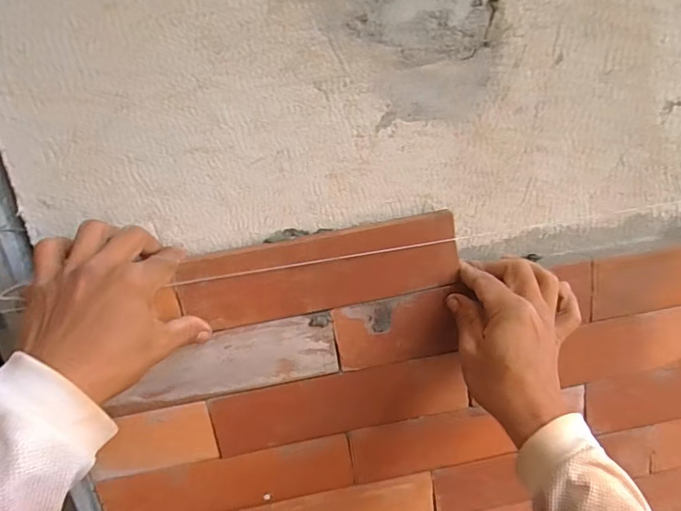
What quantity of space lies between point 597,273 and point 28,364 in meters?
0.439

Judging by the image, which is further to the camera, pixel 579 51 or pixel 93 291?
pixel 579 51

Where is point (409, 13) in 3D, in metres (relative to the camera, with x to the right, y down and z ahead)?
(0.054, -0.188, 0.356)

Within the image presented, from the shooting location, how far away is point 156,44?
0.343 metres

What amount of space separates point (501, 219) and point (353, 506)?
0.313 m

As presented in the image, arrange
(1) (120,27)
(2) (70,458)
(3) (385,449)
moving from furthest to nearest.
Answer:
1. (3) (385,449)
2. (1) (120,27)
3. (2) (70,458)

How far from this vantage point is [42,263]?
31.8cm

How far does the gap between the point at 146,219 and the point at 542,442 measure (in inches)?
13.31

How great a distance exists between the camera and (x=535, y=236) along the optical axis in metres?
0.423

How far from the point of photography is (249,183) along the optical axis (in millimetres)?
380

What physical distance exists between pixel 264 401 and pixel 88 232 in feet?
0.661

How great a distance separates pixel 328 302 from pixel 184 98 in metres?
0.197

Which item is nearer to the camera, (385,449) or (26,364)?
(26,364)

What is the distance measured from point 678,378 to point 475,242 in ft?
0.841

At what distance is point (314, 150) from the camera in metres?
0.379

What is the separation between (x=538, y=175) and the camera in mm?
405

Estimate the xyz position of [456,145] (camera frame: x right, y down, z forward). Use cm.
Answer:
(10.0, -9.4, 39.1)

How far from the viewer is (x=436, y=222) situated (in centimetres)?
38.1

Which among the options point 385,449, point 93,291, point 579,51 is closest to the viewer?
point 93,291

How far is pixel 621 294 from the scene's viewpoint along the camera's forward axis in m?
0.416

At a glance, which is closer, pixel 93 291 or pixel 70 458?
pixel 70 458

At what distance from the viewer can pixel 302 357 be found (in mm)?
401

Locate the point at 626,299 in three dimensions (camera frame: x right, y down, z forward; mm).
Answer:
(264, 41, 418)
